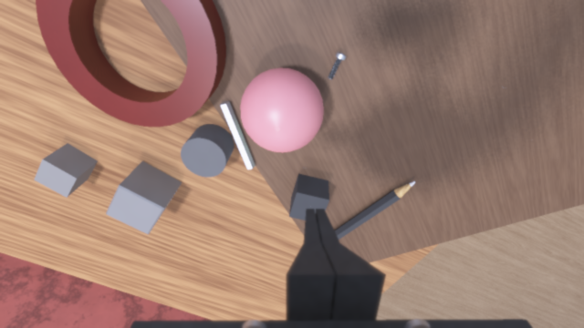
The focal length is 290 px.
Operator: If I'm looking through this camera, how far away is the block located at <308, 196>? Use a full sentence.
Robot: Relative to the camera, the block located at <308, 196> sits at a depth of 24 centimetres.
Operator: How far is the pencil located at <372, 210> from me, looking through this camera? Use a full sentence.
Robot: The distance between the camera and the pencil located at <372, 210> comes out to 26 centimetres.
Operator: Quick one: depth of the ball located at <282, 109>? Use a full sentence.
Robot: The ball located at <282, 109> has a depth from the camera of 17 centimetres.
